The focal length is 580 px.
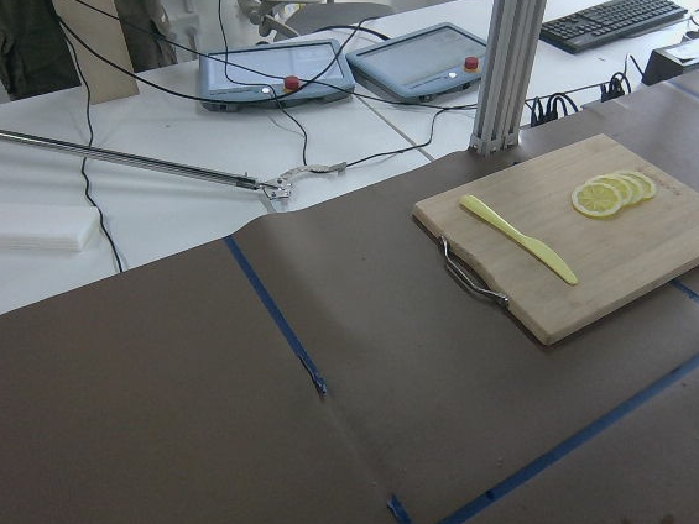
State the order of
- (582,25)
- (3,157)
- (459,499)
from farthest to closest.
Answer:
(582,25), (3,157), (459,499)

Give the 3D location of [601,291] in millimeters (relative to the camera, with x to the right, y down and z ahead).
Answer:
(262, 30, 591)

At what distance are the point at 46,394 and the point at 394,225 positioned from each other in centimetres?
40.2

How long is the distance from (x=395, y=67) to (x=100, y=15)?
54.8 cm

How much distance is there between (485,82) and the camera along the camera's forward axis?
2.378 feet

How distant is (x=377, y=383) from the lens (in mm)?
534

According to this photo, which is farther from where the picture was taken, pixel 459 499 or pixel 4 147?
pixel 4 147

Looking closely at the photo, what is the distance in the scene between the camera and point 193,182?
0.928 meters

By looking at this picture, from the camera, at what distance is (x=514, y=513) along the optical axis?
0.448 metres

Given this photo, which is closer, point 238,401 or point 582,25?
point 238,401

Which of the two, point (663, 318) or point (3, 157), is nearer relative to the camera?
point (663, 318)

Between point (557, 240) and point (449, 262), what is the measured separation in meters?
0.127

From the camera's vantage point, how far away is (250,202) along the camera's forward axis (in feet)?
2.924

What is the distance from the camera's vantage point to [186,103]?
1.110 m

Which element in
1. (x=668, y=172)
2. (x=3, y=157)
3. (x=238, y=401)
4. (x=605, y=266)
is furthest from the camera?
(x=3, y=157)

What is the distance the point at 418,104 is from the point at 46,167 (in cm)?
66.4

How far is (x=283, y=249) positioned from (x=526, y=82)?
381 millimetres

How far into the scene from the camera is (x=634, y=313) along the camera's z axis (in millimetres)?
592

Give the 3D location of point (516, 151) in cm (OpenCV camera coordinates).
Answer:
(23.2, -15.4, 79.1)

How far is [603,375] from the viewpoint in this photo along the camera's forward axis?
0.538 meters

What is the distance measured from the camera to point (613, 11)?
1.402m

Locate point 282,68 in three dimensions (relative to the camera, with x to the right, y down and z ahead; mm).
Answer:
(-132, -384, 1141)

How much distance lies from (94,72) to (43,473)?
2.674 feet
